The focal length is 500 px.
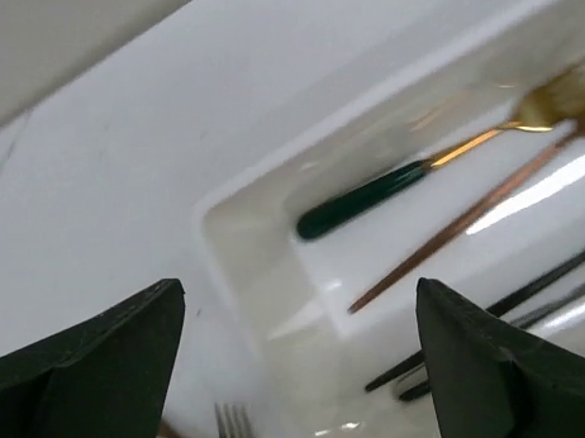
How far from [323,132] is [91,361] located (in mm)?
140

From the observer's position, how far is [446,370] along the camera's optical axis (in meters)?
0.111

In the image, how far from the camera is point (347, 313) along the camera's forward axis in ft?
0.935

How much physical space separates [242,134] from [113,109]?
0.102 meters

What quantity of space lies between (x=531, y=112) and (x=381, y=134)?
0.300 ft

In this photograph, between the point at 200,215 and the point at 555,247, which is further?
the point at 555,247

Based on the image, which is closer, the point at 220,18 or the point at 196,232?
the point at 196,232

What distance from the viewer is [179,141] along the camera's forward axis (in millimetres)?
335

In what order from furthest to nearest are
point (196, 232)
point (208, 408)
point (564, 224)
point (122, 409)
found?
point (208, 408)
point (564, 224)
point (196, 232)
point (122, 409)

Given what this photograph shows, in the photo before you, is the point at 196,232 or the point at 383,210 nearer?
the point at 196,232

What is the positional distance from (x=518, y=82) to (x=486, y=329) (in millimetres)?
197

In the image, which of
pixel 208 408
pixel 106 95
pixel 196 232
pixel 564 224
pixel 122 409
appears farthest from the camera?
pixel 106 95

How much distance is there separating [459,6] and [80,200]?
0.279 m

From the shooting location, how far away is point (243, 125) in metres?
0.321

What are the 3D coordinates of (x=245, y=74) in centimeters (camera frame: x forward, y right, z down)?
(32.4, -3.0, -9.3)

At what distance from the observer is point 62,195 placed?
0.362m

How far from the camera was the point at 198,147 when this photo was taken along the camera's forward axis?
1.084 ft

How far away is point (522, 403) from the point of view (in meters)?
0.070

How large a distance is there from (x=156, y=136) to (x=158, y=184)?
3.3cm

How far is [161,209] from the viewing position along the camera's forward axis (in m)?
0.336

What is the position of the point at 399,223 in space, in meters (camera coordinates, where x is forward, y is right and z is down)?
(0.280, 0.061, 0.003)

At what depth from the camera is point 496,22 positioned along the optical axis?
18.9 cm

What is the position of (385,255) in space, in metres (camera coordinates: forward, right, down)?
(0.281, 0.053, 0.021)
